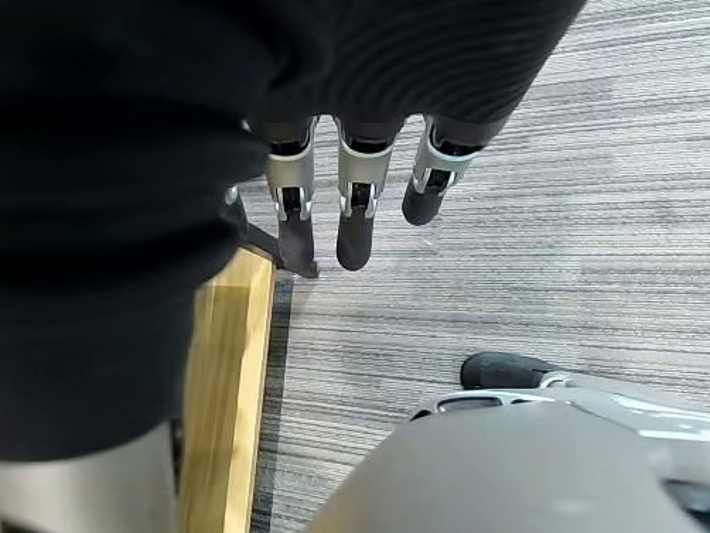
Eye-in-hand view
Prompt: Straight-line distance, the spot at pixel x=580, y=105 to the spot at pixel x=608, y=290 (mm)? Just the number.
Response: 232

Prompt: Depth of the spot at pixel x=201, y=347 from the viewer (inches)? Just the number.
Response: 21.2

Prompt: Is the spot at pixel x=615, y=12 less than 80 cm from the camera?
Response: yes

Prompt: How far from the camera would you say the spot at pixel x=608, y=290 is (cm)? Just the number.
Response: 49.9

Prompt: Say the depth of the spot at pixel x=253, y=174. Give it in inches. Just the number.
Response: 2.4

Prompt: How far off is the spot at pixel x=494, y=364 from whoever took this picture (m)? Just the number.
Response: 0.514

